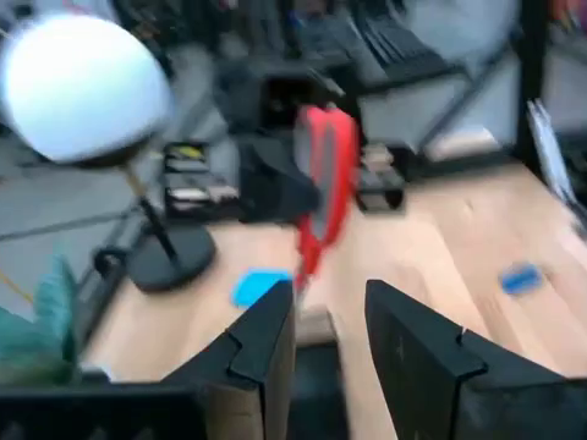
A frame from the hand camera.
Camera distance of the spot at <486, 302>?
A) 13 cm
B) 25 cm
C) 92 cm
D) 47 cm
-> D
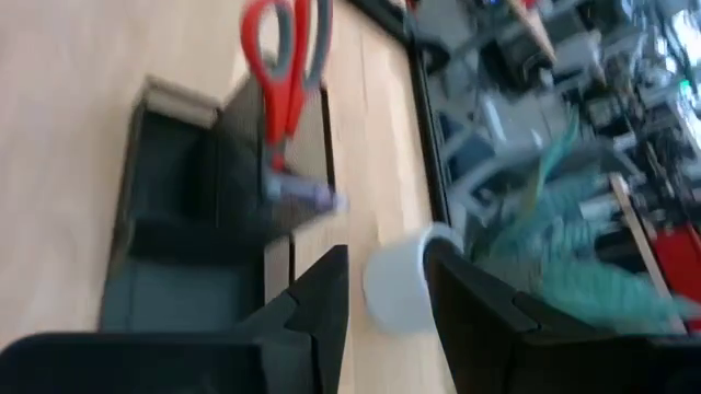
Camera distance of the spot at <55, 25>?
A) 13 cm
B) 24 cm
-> B
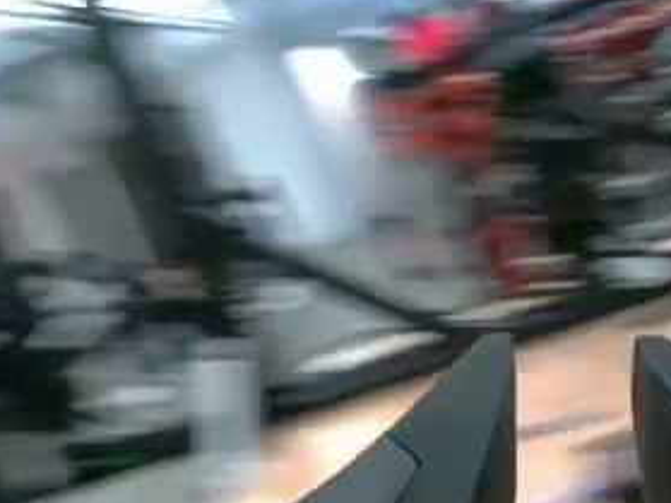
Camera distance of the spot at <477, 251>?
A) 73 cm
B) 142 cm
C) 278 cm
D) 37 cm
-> C
